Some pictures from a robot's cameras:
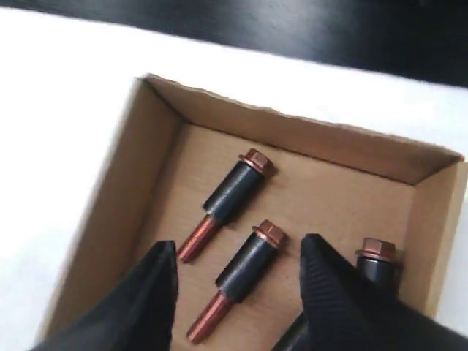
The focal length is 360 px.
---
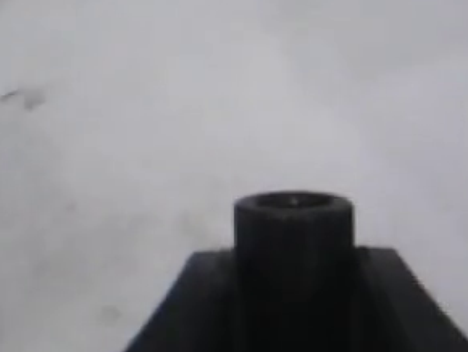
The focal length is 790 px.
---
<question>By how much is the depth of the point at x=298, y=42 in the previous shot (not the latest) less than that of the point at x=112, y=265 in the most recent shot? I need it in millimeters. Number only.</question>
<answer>58</answer>
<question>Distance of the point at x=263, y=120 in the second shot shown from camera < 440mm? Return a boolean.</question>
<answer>true</answer>
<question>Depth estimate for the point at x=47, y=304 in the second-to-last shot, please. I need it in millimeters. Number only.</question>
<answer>220</answer>
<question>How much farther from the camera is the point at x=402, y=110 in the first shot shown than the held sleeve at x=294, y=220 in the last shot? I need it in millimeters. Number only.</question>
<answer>112</answer>
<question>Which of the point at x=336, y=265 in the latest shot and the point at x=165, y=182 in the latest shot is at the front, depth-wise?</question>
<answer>point at x=336, y=265 in the latest shot</answer>
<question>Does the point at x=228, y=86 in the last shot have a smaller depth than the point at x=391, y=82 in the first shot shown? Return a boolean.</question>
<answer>false</answer>
